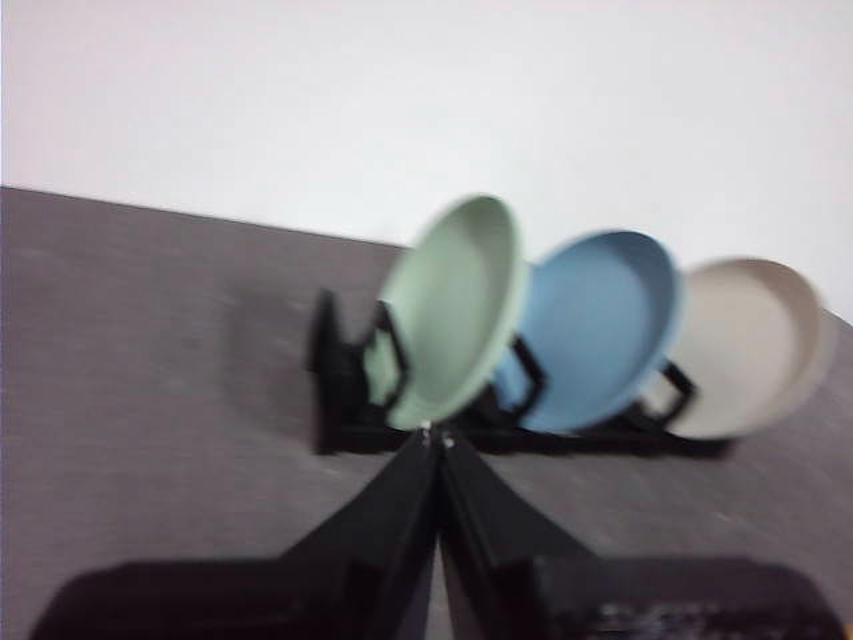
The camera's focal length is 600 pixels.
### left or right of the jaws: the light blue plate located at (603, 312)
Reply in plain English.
In this image, the light blue plate located at (603, 312) sits on the gripper's right.

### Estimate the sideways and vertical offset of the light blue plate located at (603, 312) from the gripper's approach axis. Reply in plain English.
In the tool frame, pointing the fingers straight at the light blue plate located at (603, 312) calls for a shift of 14.6 cm to the right and 10.7 cm down.

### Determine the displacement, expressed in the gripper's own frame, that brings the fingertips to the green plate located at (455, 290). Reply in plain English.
Measured from the fingertips in the gripper's own frame, the green plate located at (455, 290) lies 1.5 cm to the right, 8.0 cm down and 36.6 cm forward.

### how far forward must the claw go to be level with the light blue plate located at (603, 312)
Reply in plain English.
Along where the gripper points, the separation between its tips and the light blue plate located at (603, 312) is 38.5 cm.

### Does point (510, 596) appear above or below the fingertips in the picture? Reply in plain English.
Point (510, 596) appears below the fingertips in the picture.

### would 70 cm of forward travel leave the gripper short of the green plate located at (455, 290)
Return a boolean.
false

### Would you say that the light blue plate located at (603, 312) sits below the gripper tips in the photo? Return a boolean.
False.

